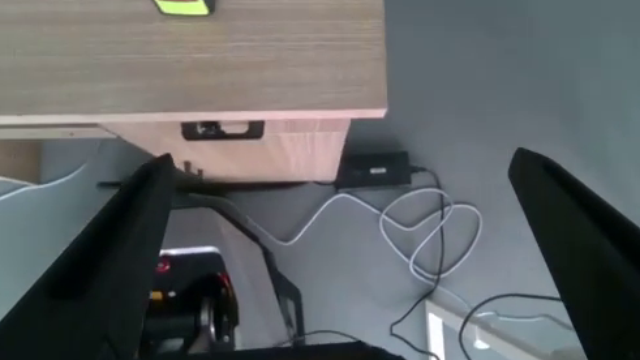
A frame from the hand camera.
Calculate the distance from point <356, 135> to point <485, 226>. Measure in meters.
0.444 m.
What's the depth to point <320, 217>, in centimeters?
118.7 cm.
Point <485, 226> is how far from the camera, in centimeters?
119.0 cm.
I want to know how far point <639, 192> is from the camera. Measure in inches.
48.1 in.
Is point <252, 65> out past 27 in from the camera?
Nope.
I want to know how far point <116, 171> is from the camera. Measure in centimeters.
114.9 cm.
